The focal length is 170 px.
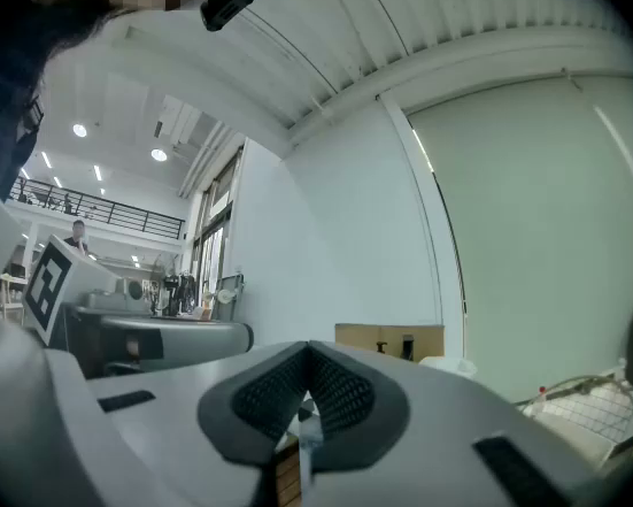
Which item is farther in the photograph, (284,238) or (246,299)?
(246,299)

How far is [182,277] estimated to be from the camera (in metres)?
3.74

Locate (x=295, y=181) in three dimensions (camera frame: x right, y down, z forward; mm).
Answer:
(-193, -692, 1570)

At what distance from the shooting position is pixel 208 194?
4893 millimetres

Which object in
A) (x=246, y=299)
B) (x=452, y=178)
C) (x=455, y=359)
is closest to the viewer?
(x=455, y=359)

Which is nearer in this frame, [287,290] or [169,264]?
[287,290]

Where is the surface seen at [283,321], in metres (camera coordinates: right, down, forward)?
(-0.266, 0.548, 1.322)

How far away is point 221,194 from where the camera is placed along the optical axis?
415.4 cm

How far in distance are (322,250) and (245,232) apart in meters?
1.23

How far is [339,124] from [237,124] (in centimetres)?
94.3

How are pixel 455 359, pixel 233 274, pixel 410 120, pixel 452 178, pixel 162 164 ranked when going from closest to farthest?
pixel 455 359 < pixel 452 178 < pixel 410 120 < pixel 233 274 < pixel 162 164

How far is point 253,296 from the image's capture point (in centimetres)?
164.8

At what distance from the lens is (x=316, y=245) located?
126.0 cm

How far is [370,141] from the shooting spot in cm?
112.0

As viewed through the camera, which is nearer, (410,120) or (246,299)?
(410,120)

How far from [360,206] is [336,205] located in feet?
0.64

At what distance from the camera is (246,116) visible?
4.128 ft

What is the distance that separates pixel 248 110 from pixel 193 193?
534.6cm

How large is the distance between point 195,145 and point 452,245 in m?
5.98

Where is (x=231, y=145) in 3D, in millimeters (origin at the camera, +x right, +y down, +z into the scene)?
(-2117, -2747, 3668)

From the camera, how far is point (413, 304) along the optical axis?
2.599 ft

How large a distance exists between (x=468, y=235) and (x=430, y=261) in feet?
1.02

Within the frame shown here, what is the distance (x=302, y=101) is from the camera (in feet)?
4.39
